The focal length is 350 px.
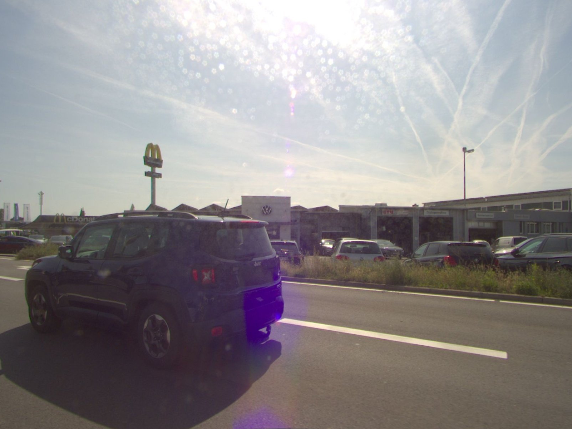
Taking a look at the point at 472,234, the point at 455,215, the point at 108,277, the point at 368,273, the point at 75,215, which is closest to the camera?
the point at 108,277

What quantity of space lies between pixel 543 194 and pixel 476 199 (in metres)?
9.71

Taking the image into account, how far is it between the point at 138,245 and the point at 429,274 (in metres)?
6.81

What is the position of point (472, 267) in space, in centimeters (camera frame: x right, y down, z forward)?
(427, 118, 810)

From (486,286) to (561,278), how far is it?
4.43 ft

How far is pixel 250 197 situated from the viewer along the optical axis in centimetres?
3118

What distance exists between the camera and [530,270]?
7563mm

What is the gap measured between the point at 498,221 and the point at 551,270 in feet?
115

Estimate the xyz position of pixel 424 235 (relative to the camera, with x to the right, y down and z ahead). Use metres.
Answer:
(16.01, 2.39, 40.79)

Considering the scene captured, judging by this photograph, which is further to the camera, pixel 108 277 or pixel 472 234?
pixel 472 234

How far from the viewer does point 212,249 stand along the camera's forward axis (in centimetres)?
353

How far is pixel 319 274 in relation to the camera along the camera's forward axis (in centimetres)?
958

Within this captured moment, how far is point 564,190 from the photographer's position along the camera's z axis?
45454 mm

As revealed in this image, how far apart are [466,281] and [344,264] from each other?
120 inches

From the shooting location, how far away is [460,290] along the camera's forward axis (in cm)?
760

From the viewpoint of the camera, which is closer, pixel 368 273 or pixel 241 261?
pixel 241 261

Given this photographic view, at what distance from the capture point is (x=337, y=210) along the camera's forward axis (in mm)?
37154

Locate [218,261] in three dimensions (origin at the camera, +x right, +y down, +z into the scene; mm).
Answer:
(-672, 452, 3496)

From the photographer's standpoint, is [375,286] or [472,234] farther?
[472,234]

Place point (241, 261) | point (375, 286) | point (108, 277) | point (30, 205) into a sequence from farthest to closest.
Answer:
point (30, 205) > point (375, 286) > point (108, 277) > point (241, 261)

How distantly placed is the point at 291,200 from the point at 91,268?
2785cm

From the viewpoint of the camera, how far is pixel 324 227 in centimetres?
3653

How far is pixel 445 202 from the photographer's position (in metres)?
62.1
